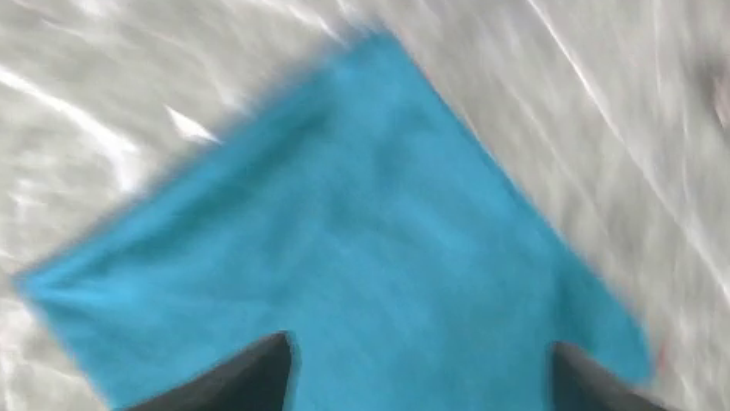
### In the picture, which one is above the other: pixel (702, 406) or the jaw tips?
the jaw tips

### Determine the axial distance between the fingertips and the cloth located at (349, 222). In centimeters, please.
15.6 centimetres

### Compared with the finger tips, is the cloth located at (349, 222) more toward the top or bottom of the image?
top

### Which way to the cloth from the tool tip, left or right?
left

